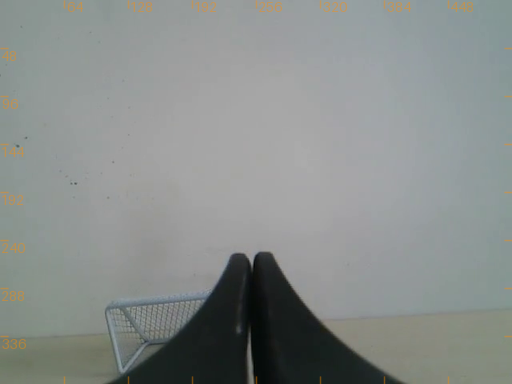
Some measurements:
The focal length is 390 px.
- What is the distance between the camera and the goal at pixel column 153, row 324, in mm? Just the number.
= 760
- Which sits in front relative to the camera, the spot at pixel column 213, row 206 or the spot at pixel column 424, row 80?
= spot at pixel column 424, row 80
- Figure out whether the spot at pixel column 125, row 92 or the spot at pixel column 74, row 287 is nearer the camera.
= spot at pixel column 125, row 92
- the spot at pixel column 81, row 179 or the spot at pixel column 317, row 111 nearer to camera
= spot at pixel column 317, row 111
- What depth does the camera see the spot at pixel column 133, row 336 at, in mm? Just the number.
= 768
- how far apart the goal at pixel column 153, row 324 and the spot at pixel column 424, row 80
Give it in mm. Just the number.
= 645
